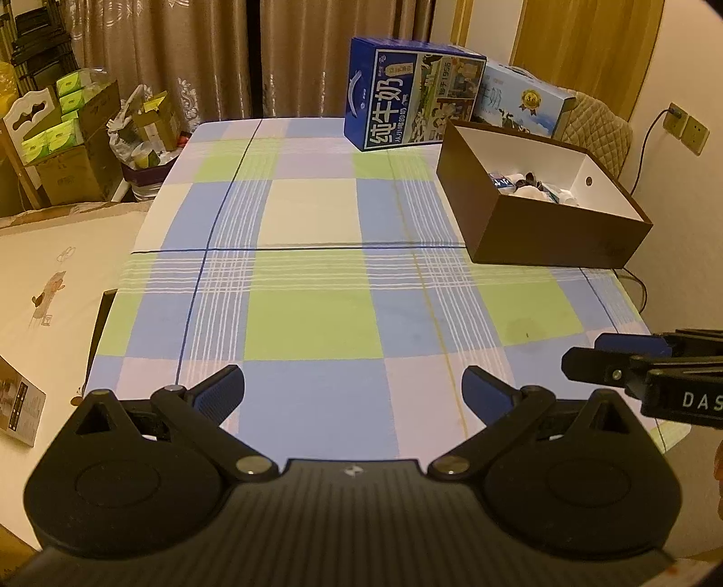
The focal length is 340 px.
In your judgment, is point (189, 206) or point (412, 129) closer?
point (189, 206)

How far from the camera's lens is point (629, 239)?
1.400 ft

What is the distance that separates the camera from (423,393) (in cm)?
32.5

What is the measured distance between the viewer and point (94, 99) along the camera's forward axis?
2.532 feet

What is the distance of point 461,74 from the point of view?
574 mm

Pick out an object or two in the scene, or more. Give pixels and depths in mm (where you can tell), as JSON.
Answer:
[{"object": "wall socket", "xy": [687, 127]}, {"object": "cream bed cover", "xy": [54, 280]}, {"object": "brown box", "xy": [542, 235], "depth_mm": 422}, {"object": "quilted chair", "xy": [601, 131], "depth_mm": 722}, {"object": "paler case", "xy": [520, 104], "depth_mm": 599}, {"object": "checked tablecloth", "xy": [316, 316], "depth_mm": 382}]

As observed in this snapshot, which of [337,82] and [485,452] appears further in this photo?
[337,82]

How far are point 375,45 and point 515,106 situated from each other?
352 millimetres

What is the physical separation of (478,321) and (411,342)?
0.309 ft

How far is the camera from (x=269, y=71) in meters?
1.301

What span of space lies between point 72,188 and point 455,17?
146.7 centimetres

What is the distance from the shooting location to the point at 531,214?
1.285 ft

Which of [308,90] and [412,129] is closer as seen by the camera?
[412,129]

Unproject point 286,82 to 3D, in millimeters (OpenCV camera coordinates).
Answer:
(-312, -977, 1379)

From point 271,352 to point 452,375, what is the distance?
192mm

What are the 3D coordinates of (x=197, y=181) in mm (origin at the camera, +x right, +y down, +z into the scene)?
(-276, -191, 539)

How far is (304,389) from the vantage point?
31.9 centimetres

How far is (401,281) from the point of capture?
42.8cm
